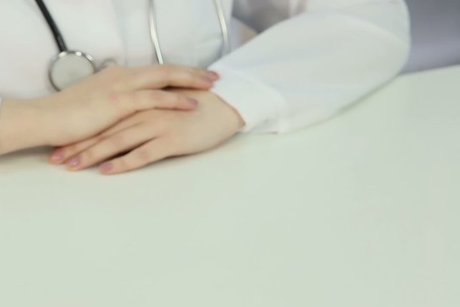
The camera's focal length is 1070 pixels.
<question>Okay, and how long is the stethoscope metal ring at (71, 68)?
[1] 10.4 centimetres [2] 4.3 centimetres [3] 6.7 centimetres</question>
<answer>[2] 4.3 centimetres</answer>
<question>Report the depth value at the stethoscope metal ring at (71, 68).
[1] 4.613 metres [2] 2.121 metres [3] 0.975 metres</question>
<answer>[3] 0.975 metres</answer>
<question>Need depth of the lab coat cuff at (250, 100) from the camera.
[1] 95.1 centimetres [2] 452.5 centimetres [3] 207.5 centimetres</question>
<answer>[1] 95.1 centimetres</answer>
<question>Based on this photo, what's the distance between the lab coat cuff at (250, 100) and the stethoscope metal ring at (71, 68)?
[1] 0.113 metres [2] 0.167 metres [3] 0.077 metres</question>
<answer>[2] 0.167 metres</answer>
